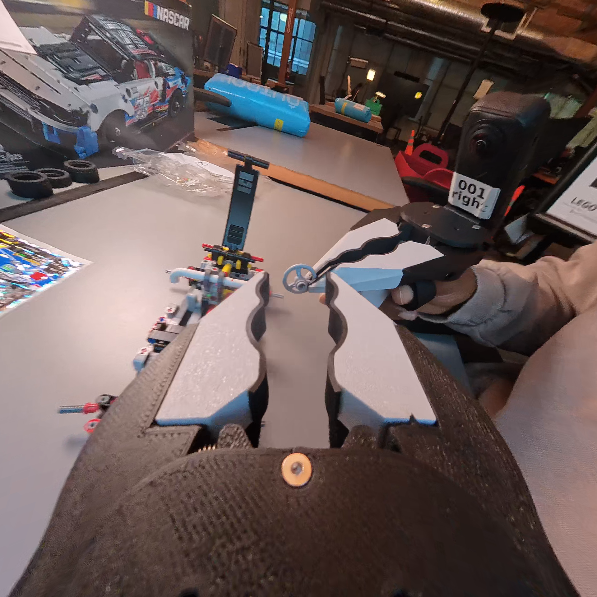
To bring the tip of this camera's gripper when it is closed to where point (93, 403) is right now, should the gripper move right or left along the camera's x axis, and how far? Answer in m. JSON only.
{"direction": "left", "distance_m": 0.149}

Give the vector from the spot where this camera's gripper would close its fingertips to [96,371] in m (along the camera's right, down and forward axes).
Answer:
(-0.163, 0.073, 0.049)

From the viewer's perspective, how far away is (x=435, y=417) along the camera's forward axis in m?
0.064

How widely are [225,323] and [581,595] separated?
0.837 ft

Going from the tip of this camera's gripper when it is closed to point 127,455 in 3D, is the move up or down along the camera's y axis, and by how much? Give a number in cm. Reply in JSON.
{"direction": "down", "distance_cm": 4.9}

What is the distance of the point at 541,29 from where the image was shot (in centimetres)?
428.2

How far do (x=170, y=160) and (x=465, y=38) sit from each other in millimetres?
7084

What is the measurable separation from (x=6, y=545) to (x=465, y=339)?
0.461 metres

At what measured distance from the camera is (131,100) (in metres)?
0.456

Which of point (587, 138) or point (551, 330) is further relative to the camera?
point (587, 138)

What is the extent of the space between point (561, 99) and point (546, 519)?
769.2cm

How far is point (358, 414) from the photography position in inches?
2.66

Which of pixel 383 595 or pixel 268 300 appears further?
pixel 268 300

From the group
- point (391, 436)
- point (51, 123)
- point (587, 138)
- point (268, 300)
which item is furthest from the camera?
point (587, 138)

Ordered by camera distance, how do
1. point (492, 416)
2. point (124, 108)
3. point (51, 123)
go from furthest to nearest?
1. point (124, 108)
2. point (51, 123)
3. point (492, 416)

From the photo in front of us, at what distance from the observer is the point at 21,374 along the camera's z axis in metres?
0.187

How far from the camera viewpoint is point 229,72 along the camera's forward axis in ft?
9.663

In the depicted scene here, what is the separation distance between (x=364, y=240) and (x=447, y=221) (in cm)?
7.6

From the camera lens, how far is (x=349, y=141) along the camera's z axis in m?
1.280

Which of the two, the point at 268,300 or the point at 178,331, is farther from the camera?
the point at 178,331

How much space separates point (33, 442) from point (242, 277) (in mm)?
203

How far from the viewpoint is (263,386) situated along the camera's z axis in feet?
0.251

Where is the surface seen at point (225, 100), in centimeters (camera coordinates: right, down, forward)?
(-24.6, -66.9, 84.7)

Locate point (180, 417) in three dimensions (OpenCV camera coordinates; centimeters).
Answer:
(-3.0, 3.0, 6.3)

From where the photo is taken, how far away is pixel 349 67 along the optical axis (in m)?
4.883

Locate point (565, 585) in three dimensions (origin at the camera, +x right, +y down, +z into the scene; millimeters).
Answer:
(43, 46, 40)

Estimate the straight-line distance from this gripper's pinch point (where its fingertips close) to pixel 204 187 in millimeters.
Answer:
396
